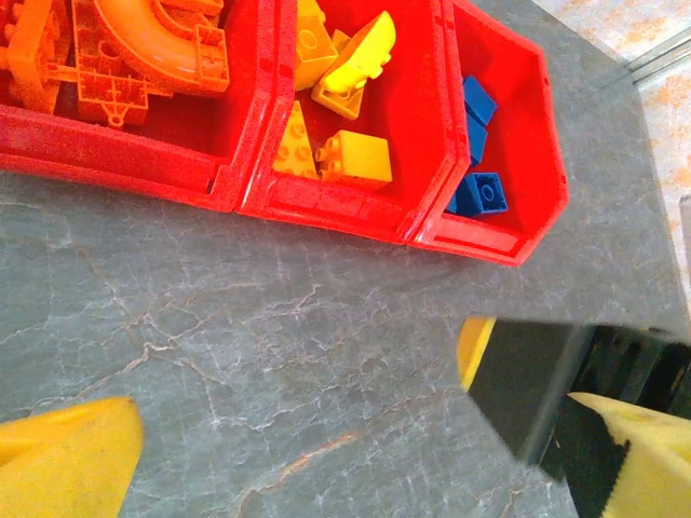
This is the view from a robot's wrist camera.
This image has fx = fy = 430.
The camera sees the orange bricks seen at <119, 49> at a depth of 212 millimetres.
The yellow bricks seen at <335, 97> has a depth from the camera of 296 millimetres.
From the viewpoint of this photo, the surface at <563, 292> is 427 millimetres away.
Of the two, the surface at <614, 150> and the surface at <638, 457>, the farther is the surface at <614, 150>.
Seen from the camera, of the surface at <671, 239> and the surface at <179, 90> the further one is the surface at <671, 239>.
